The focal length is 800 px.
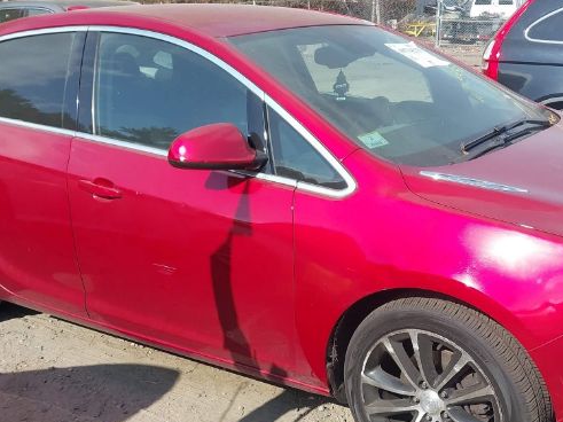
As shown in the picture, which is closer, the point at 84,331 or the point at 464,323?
the point at 464,323

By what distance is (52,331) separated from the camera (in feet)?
14.9

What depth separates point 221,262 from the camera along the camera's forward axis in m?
3.18

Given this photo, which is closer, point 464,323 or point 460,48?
point 464,323

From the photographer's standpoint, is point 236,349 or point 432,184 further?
point 236,349

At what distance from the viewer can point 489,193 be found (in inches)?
107

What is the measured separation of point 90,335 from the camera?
4.47 metres

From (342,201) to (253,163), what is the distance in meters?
0.39

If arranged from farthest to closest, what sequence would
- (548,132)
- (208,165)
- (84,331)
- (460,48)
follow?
(460,48)
(84,331)
(548,132)
(208,165)

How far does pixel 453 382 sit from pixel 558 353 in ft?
1.41

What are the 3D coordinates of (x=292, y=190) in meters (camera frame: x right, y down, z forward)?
(0.04, -0.07, 3.00)

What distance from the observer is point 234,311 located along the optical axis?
3236 mm

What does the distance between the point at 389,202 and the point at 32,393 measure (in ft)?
7.01

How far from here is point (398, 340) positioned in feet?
9.22

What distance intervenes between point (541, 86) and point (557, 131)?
2758 millimetres

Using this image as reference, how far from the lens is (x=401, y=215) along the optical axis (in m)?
2.73

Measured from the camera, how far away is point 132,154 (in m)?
3.45

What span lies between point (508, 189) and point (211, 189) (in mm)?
1154

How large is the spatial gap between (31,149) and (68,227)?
42 centimetres

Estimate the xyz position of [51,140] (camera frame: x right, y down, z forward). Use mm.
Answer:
(-1041, -315, 3730)

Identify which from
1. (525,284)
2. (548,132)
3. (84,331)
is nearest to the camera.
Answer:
(525,284)

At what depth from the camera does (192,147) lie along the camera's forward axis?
2959mm

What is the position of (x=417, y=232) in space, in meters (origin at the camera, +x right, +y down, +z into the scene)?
(0.46, 0.07, 2.67)
